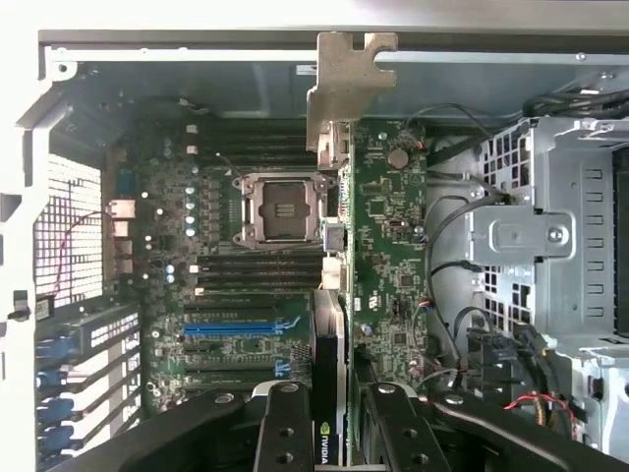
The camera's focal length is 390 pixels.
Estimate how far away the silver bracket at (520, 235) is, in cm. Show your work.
True size ≈ 8.7 cm
Endpoints: (469, 235), (573, 235)
Apparent size = 573 - 469 = 104 px
Depth = focal length × true size / apparent size = 390 × 8.7 / 104 = 32.6 cm
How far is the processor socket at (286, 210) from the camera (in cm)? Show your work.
True size ≈ 8.2 cm
Endpoints: (242, 210), (325, 210)
Apparent size = 325 - 242 = 83 px
Depth = focal length × true size / apparent size = 390 × 8.2 / 83 = 38.5 cm
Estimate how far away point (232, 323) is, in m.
0.38
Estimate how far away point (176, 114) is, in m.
0.37
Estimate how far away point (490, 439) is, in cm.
8.7
